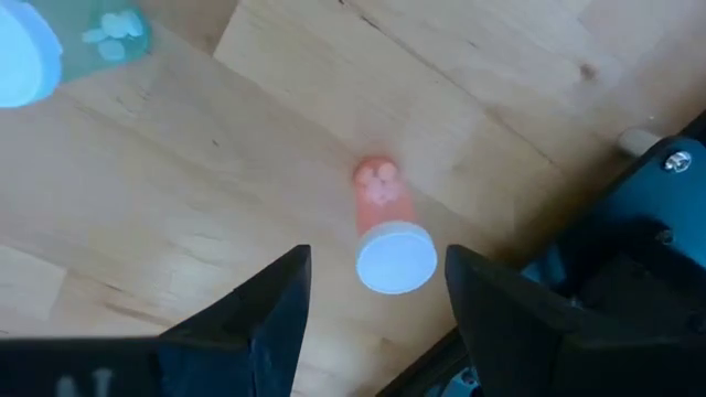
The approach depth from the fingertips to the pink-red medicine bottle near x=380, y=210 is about 2.5 cm.
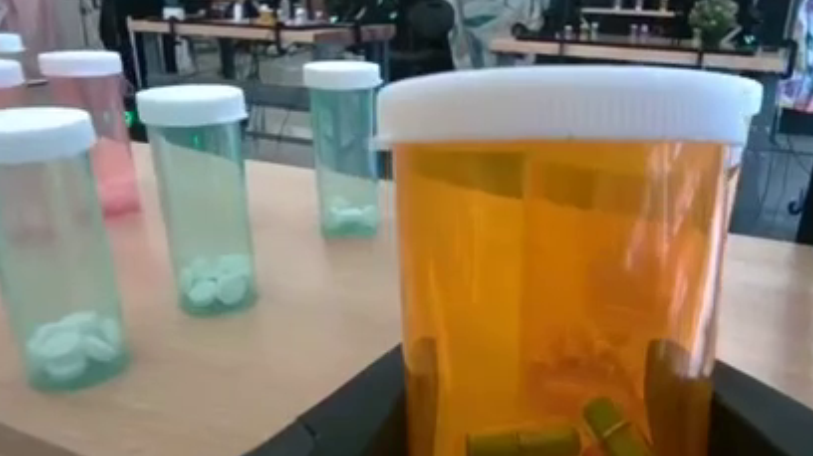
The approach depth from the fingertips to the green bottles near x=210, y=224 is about 8.0 cm.
